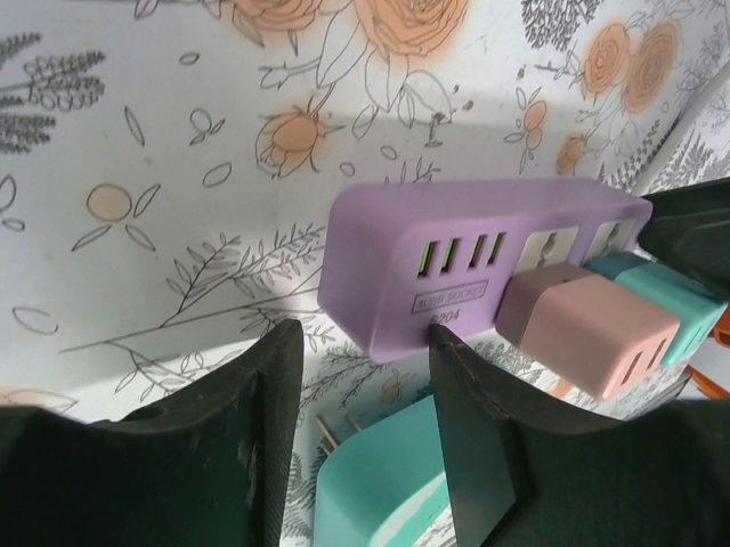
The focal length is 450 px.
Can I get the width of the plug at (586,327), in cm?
5.8 centimetres
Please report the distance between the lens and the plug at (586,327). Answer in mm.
140 millimetres
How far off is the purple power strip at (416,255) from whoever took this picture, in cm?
12.5 centimetres
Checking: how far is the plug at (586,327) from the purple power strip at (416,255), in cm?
6.2 centimetres
